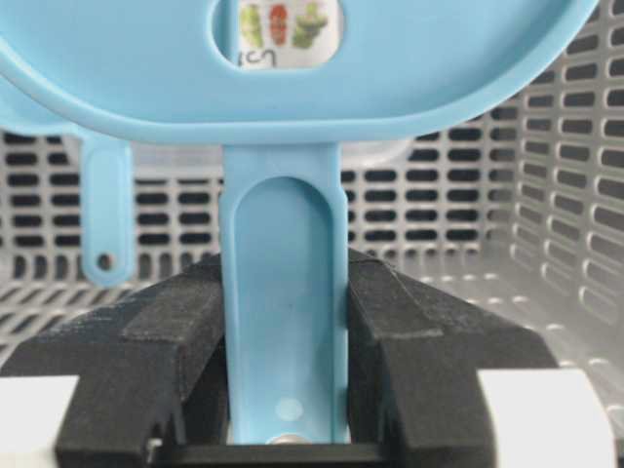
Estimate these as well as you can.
Query: How much further away from here is the spot at column 576, row 345 than the spot at column 473, row 56?
Result: 23.1cm
Query: distance from camera to the spot at column 599, row 186?
Result: 34.5cm
Query: Length of the straight line joining the spot at column 599, row 186 and the spot at column 606, row 370?
Result: 10.1cm
Query: Which is further off, the spot at column 452, row 136 or the spot at column 88, row 242?
Result: the spot at column 452, row 136
